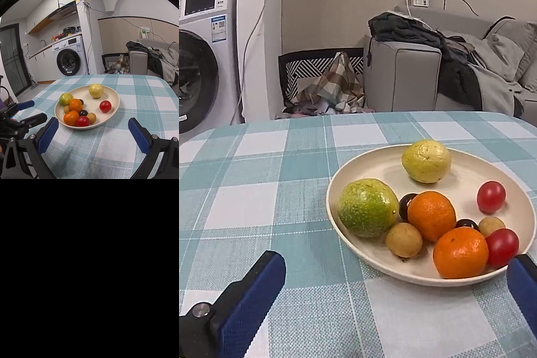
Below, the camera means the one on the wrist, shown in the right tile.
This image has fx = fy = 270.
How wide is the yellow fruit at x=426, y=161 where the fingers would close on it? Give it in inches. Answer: 1.9 inches
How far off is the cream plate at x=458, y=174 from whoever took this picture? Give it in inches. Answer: 12.3 inches
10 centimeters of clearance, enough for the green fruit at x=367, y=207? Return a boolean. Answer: True
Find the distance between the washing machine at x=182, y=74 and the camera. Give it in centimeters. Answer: 96.1 centimeters
